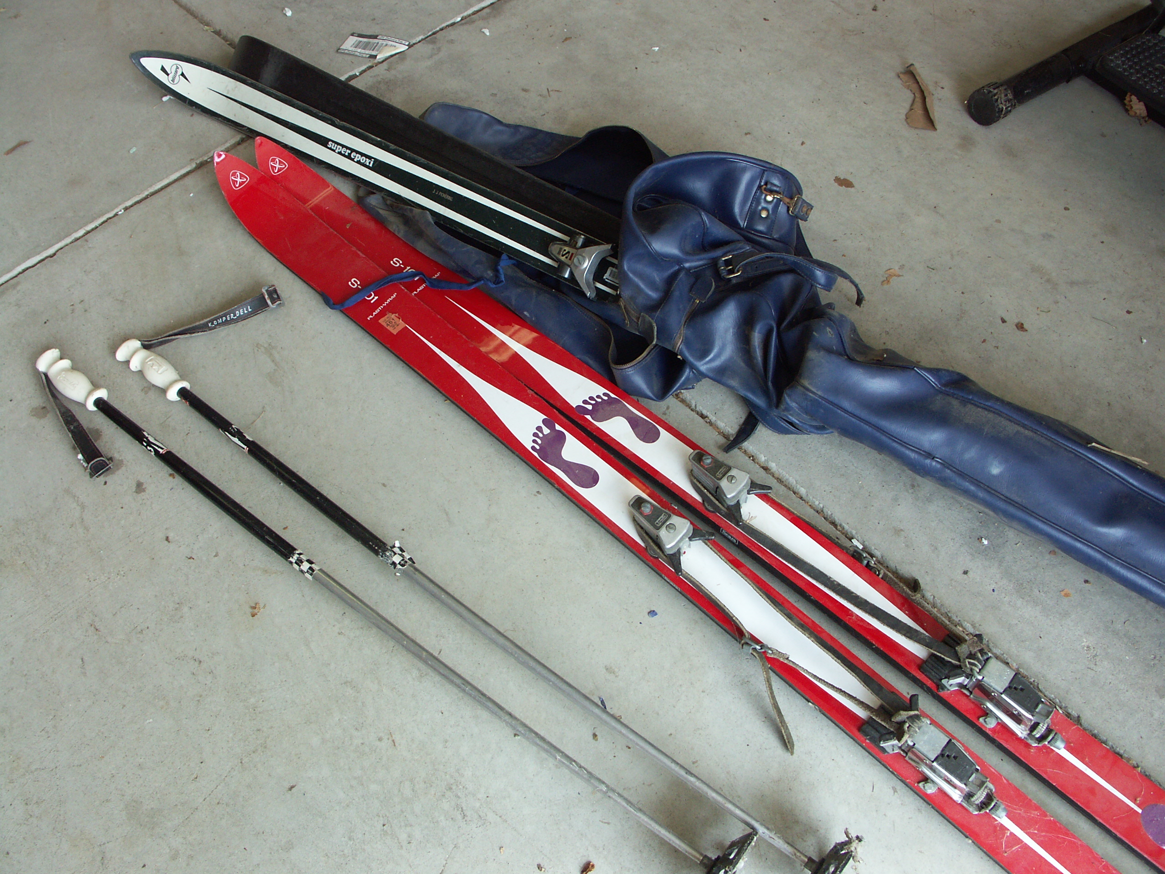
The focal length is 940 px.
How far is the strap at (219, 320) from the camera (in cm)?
127.8
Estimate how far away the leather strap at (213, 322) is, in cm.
127.8
